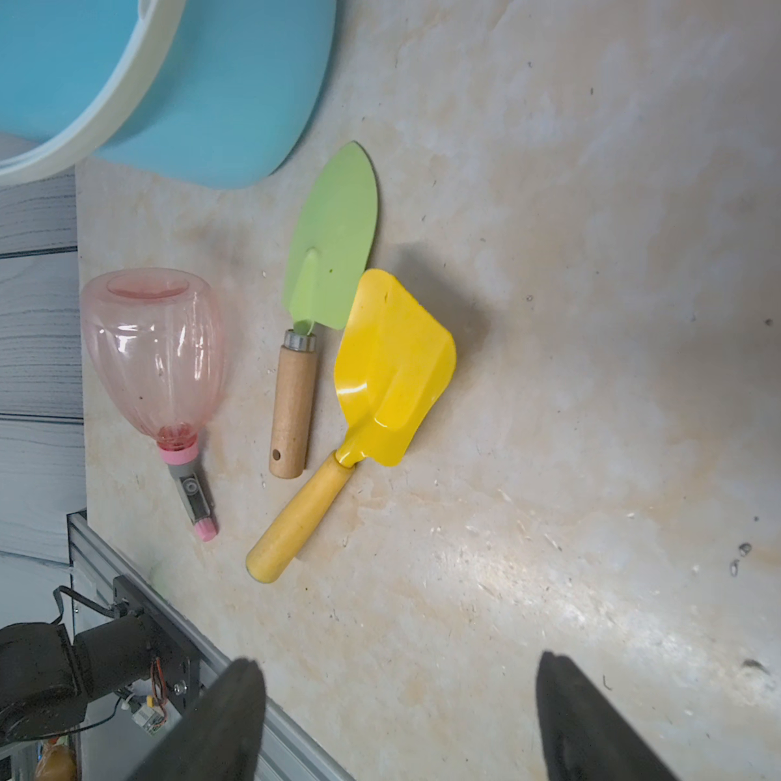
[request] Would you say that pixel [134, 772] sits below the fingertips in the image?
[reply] Yes.
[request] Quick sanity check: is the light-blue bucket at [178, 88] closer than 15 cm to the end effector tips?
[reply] No.
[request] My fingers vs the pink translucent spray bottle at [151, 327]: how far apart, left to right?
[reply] 16.1 cm to the left.
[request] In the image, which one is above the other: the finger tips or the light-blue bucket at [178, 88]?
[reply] The light-blue bucket at [178, 88].
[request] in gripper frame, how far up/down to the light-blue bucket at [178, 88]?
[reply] 12.2 cm up.
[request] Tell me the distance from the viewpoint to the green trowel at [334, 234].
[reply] 24.7 cm.
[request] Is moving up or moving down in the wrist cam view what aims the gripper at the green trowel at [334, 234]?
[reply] Up.
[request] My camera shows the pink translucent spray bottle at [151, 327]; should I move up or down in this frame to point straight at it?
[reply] Up.
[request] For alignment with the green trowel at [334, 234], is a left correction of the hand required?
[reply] Yes.
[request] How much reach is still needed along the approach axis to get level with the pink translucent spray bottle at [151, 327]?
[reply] 20.9 cm.
